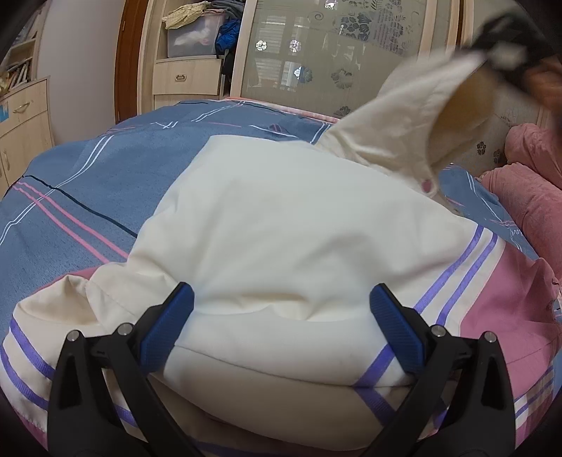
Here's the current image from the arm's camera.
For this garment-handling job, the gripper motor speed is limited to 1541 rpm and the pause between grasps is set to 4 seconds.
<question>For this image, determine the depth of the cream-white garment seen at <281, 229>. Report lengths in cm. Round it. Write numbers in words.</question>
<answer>eleven centimetres</answer>
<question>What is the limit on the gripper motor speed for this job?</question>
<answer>The gripper motor speed is limited to 1541 rpm.</answer>
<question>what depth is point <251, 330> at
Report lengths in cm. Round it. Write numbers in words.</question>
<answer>nine centimetres</answer>
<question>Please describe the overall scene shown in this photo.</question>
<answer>A two-fingered black gripper is positioned over a crumpled cream-white garment with purple stripes and pink areas, lying on a blue striped bed cover. Behind the bed stand light wooden furniture and frosted panels decorated with paw-print shapes. Pink cushioned items rest at the right, and a blurred shape partly covers the upper right of the view.</answer>
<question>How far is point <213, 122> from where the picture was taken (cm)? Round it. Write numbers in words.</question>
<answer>forty-one centimetres</answer>
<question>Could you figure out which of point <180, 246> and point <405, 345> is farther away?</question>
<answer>point <180, 246></answer>
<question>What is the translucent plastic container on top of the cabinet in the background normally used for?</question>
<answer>It is normally used for storing household items such as clothing.</answer>
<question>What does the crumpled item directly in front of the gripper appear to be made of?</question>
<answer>Soft fabric</answer>
